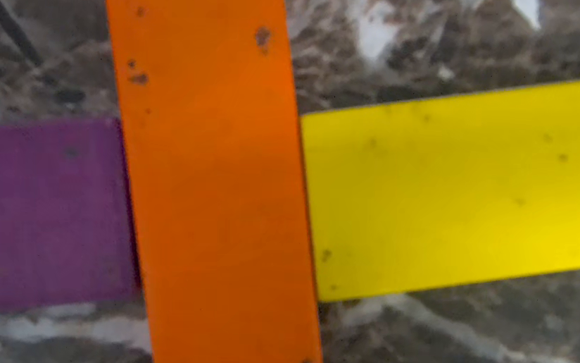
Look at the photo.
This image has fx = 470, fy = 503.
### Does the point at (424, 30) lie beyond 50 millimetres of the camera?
yes

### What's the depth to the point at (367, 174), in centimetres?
8.1

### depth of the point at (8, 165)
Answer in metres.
0.074

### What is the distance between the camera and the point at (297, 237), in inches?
3.1

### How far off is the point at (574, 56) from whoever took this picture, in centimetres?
10.1

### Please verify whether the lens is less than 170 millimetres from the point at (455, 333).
yes

